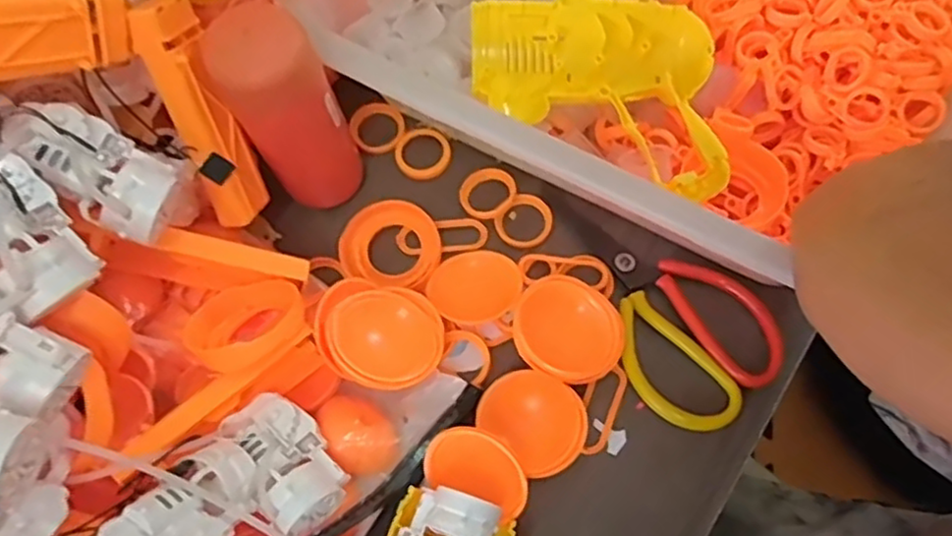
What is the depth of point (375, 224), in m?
0.400
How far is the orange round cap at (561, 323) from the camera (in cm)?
37.2
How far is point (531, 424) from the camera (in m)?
0.358
